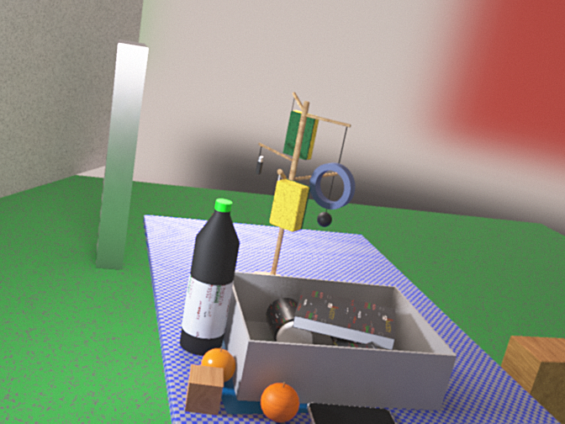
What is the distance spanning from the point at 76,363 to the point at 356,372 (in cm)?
194.0

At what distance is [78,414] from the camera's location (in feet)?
7.77

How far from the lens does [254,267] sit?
1.70m

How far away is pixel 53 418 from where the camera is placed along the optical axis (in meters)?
2.32

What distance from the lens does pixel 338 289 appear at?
1397 millimetres

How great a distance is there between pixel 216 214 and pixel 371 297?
1.543 feet

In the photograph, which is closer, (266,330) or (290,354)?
(290,354)

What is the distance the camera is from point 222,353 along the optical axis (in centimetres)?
111.3

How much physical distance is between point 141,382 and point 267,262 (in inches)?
48.59

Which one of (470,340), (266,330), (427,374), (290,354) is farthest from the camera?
(470,340)

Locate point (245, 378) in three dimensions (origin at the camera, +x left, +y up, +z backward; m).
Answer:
(0.065, -0.295, -1.075)

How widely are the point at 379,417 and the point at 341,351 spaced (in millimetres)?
140

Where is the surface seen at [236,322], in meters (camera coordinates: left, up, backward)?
(0.088, -0.214, -1.167)

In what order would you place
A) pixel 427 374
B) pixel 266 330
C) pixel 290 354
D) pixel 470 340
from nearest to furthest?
pixel 290 354 → pixel 427 374 → pixel 266 330 → pixel 470 340

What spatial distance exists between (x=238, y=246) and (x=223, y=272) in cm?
5.9

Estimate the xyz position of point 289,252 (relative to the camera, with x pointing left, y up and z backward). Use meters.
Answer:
(-0.021, -0.125, -1.858)

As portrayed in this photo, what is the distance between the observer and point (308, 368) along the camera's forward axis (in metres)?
1.09

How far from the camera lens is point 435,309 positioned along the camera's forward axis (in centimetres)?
165.7

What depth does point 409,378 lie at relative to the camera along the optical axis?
45.17 inches

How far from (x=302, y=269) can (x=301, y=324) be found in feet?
1.77

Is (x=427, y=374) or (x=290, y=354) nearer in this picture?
(x=290, y=354)

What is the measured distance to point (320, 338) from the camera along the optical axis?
136.3cm

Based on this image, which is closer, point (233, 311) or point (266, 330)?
point (233, 311)
